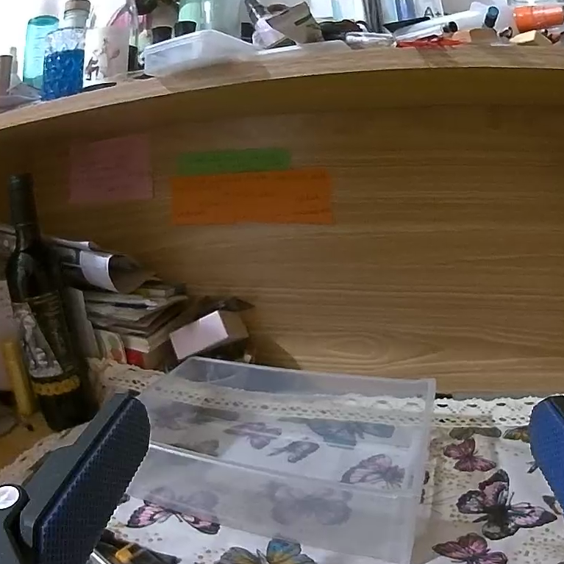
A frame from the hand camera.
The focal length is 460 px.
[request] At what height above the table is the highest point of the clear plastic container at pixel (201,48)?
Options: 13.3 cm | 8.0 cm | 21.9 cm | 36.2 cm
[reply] 36.2 cm
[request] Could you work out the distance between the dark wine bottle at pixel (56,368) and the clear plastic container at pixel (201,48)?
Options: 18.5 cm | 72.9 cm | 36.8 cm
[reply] 36.8 cm
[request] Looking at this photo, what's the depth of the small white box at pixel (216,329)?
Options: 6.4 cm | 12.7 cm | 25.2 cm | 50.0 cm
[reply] 50.0 cm
